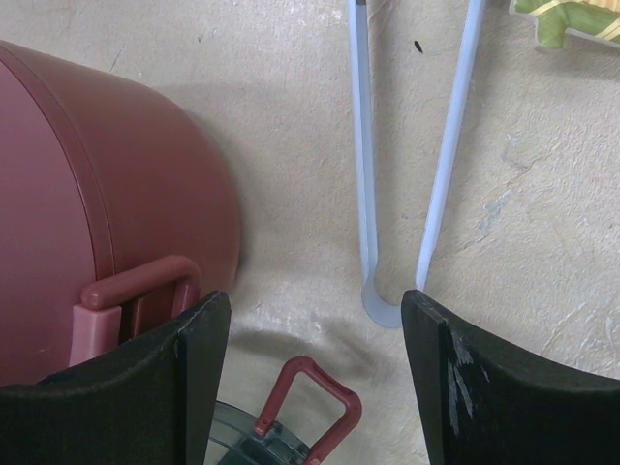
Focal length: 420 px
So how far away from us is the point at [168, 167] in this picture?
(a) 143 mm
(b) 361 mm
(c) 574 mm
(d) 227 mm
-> (a)
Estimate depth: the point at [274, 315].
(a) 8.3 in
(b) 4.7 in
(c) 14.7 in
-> (a)
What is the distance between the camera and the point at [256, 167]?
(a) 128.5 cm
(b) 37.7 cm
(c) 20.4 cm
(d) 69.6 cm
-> (c)
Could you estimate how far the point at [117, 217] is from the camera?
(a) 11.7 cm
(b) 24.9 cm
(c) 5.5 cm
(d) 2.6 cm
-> (a)
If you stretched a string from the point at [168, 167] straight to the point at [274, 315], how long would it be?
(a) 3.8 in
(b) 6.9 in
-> (a)
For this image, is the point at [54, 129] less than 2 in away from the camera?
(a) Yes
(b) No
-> (b)
